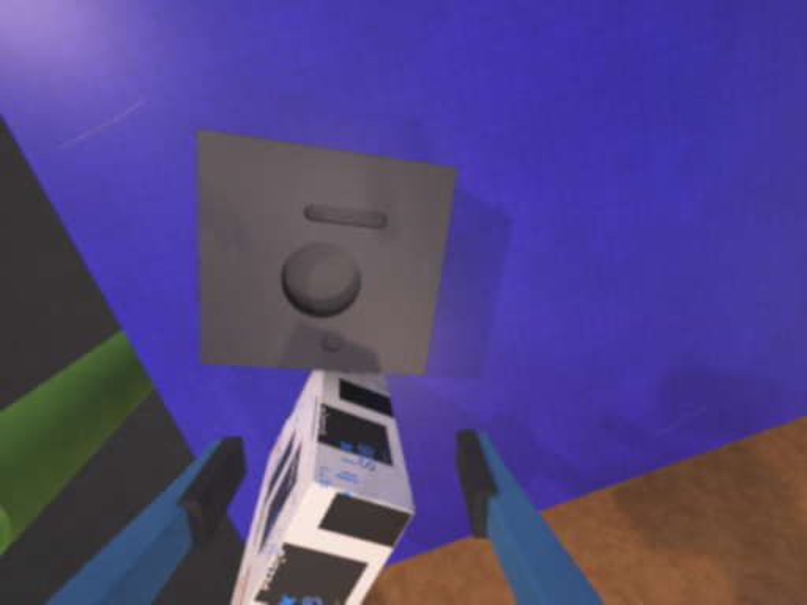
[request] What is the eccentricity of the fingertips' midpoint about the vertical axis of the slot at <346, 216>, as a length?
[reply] 67 millimetres
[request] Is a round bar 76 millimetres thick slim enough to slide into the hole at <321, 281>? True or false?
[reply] False
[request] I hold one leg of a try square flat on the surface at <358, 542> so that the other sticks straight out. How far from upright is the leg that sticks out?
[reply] 0°
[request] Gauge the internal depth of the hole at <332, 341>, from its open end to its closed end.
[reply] 3 millimetres
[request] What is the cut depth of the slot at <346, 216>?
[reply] 10 millimetres
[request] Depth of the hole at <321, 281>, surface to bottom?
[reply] 16 millimetres
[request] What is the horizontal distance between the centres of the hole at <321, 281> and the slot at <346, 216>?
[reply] 41 millimetres
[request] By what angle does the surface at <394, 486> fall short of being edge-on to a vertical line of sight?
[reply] 0°
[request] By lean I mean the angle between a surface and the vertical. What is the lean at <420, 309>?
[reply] 90°
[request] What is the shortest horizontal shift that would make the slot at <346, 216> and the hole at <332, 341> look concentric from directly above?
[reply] 76 millimetres
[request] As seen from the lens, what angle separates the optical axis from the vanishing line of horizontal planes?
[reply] 71°
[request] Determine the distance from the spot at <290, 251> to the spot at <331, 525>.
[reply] 141 millimetres
